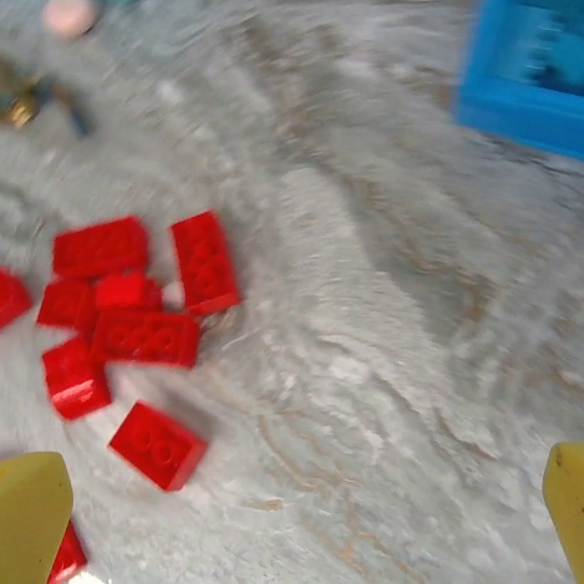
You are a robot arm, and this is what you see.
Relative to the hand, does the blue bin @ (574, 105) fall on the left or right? right
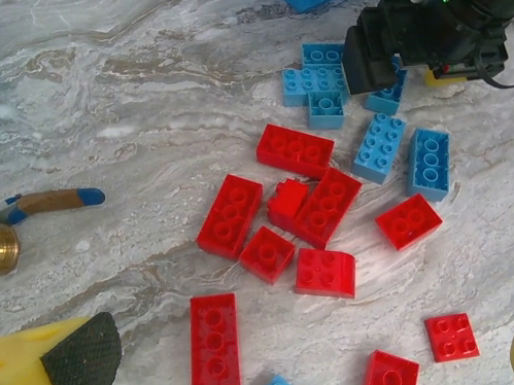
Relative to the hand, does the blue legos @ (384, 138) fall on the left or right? right
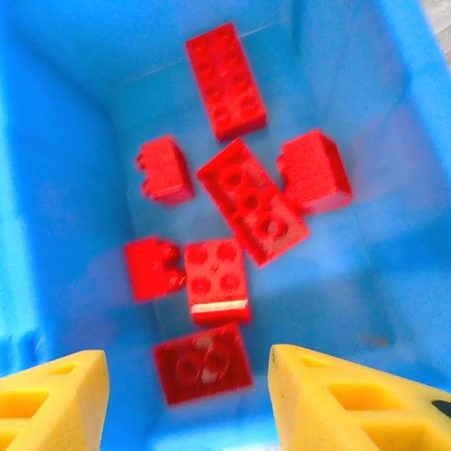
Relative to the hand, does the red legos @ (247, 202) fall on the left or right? right
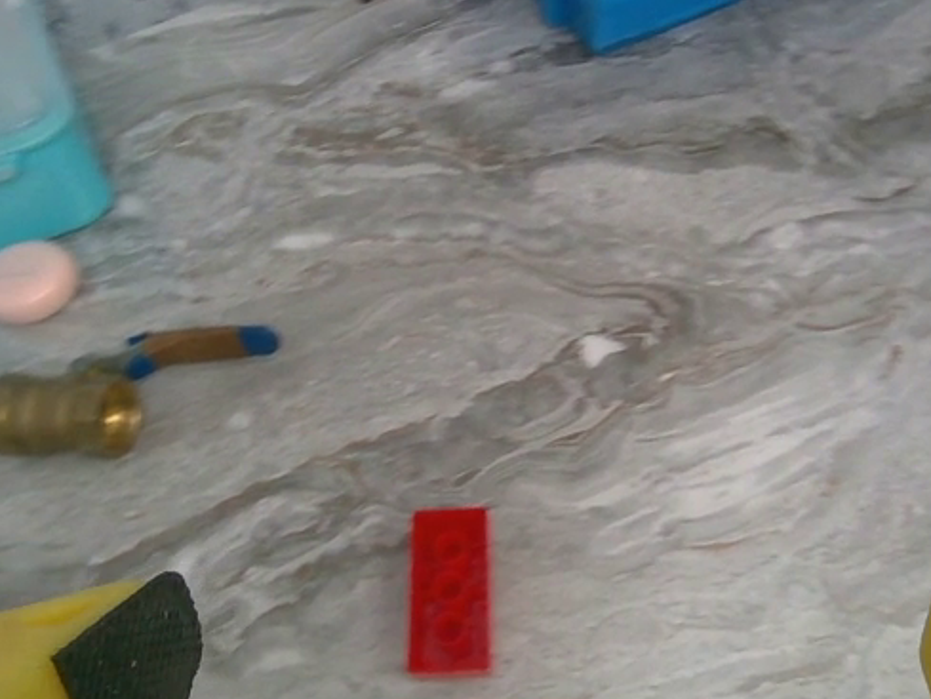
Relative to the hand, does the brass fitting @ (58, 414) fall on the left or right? left
